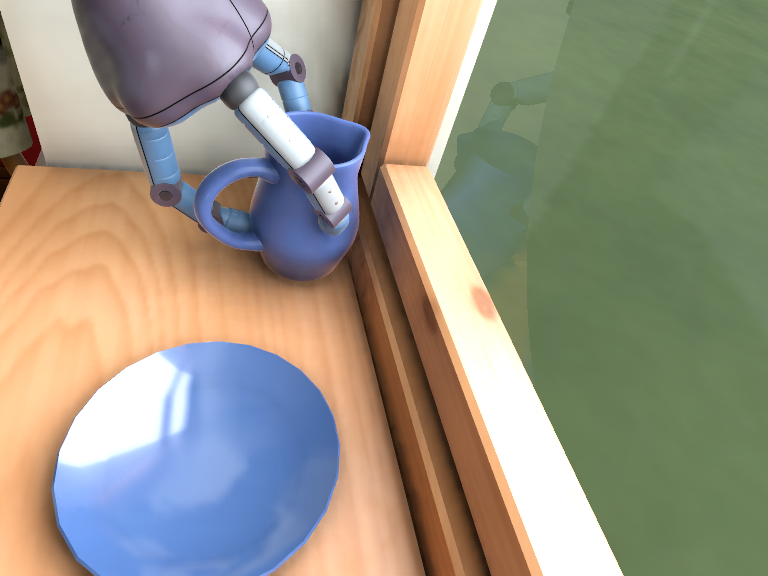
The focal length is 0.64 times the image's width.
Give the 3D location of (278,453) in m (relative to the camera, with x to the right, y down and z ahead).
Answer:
(-0.056, 0.088, 0.263)

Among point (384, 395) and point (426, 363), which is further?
point (384, 395)

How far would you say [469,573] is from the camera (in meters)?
0.21

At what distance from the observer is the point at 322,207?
10.57 inches

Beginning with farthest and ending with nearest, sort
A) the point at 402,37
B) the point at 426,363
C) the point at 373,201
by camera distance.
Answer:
the point at 373,201, the point at 402,37, the point at 426,363

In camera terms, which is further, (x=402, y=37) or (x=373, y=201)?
(x=373, y=201)

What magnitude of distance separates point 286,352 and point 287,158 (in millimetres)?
125

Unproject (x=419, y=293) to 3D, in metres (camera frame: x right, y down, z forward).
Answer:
(0.020, 0.003, 0.282)

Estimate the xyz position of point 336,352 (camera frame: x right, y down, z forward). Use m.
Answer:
(-0.031, 0.042, 0.320)

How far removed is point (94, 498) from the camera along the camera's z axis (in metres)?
0.23

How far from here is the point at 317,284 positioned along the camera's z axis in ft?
1.17

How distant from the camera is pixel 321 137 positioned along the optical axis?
0.33 meters

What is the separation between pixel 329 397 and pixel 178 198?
0.15m

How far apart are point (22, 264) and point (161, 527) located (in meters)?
0.20

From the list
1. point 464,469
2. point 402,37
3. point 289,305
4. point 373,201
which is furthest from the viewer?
point 373,201

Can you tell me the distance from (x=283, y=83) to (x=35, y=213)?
0.640 ft

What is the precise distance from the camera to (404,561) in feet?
0.80

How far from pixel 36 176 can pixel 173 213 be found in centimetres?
10.3

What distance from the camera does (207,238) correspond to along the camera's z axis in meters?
0.36

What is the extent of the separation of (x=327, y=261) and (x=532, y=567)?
214mm

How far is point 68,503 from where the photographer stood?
21.5cm

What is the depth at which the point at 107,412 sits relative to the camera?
249mm

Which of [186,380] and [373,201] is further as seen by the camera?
[373,201]
